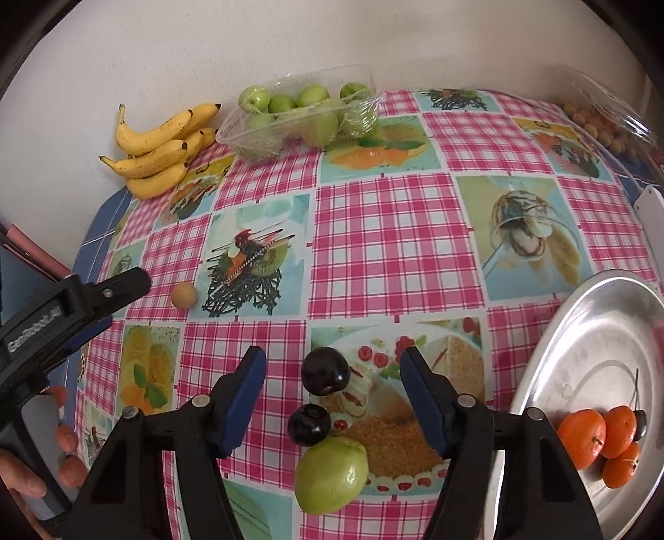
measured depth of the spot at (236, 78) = 10.6 in.
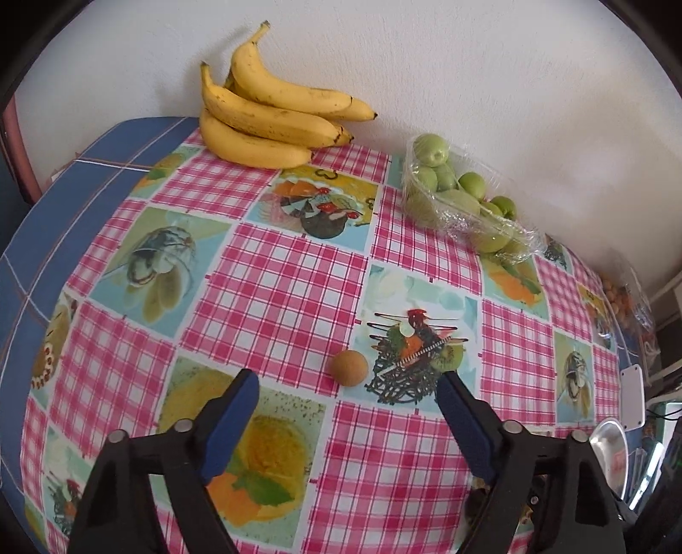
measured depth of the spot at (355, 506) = 5.5 in.
